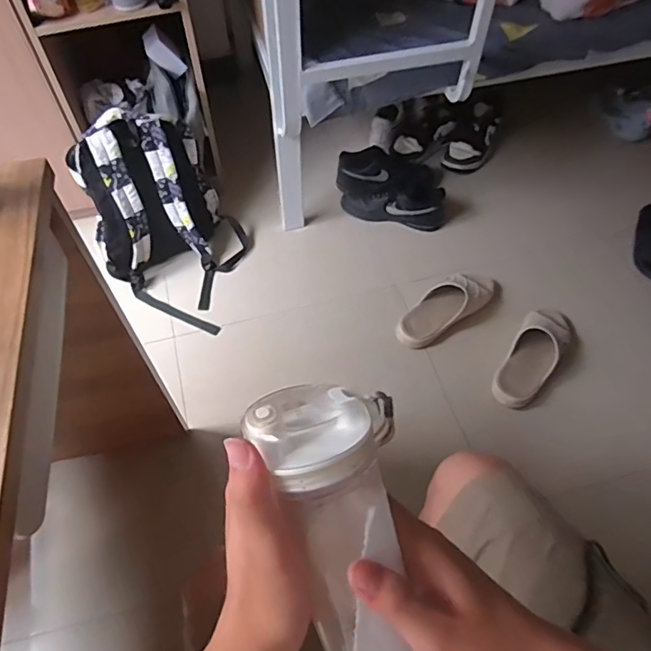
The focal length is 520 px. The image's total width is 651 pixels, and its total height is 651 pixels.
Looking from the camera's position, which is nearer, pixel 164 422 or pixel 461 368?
pixel 164 422

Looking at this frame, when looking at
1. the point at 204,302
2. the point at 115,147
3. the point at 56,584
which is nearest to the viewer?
the point at 56,584

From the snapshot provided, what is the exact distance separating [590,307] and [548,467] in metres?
0.57

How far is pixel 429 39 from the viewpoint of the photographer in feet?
3.99

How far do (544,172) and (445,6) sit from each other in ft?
1.88

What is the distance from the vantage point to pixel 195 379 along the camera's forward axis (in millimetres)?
1259

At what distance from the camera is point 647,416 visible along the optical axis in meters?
1.45

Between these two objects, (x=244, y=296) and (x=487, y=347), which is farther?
(x=244, y=296)

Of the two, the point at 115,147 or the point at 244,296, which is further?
the point at 244,296

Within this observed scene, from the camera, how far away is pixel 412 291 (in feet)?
4.57

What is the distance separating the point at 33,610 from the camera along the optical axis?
3.332 feet

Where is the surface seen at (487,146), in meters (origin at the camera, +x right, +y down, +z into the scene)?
(0.486, -0.547, 1.644)

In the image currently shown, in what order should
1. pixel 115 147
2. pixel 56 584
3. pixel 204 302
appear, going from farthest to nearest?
pixel 204 302 → pixel 115 147 → pixel 56 584

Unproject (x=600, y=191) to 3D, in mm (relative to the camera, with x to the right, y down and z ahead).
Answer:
(804, -395, 1620)

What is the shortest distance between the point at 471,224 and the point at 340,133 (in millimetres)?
506

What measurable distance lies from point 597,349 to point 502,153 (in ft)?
2.08

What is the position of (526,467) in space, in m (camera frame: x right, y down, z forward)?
(0.430, 0.309, 1.165)

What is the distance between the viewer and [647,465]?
1123 millimetres

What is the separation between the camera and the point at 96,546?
1093 millimetres

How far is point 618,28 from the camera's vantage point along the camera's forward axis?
1.31 metres

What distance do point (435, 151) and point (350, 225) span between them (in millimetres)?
348

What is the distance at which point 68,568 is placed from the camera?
106.0 centimetres

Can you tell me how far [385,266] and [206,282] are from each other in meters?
0.55
